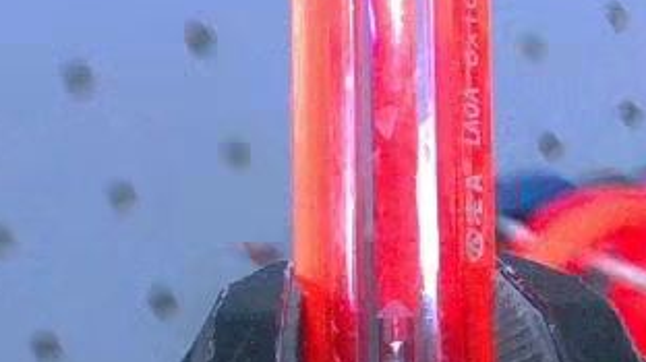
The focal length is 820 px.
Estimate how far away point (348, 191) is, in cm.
9.3
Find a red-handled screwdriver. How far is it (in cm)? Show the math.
Position in the image: (392, 212)
Endpoints: (295, 255), (494, 248)
Size in the image = √((494 − 295)² + (255 − 248)²) = 199 px
Actual size ≈ 2.3 cm
Distance from the camera = focal length × actual size / size in the image = 820 × 2.3 / 199 = 9.5 cm
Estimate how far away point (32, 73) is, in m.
0.158
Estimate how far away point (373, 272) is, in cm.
9.2
